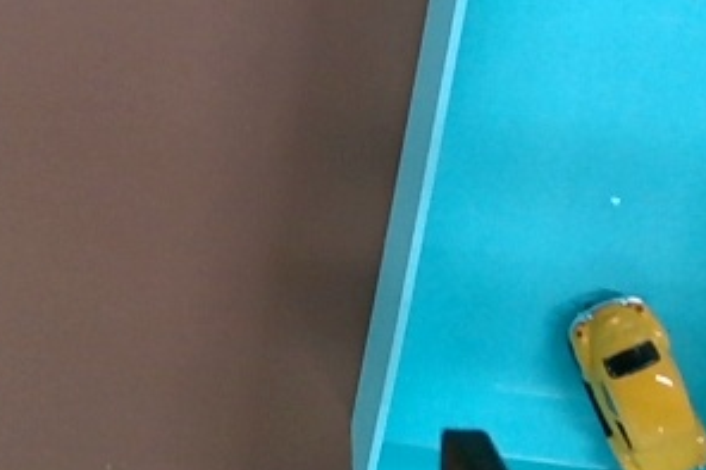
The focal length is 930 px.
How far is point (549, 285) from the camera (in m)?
0.487
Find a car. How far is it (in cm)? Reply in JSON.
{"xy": [638, 387], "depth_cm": 45.7}
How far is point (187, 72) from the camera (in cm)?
46.6
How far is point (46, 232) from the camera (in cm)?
48.5
